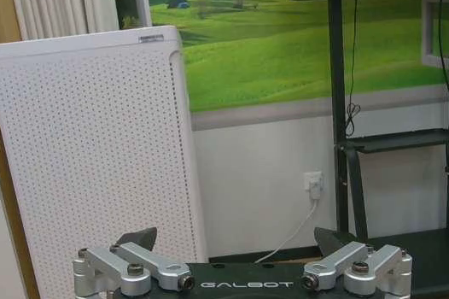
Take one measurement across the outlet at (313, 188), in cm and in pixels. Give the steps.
Actual size: about 12.5 cm
Endpoints: (313, 172), (313, 198)
Size in the image = 198 - 172 = 26 px
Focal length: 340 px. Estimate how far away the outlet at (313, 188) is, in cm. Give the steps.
Distance = focal length * actual size / size in the image = 340 * 12.5 / 26 = 163.5 cm
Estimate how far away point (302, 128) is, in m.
1.548
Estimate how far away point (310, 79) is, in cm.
150.3
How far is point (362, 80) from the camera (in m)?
1.509
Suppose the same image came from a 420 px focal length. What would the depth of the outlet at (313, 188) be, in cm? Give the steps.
Distance = focal length * actual size / size in the image = 420 * 12.5 / 26 = 201.9 cm
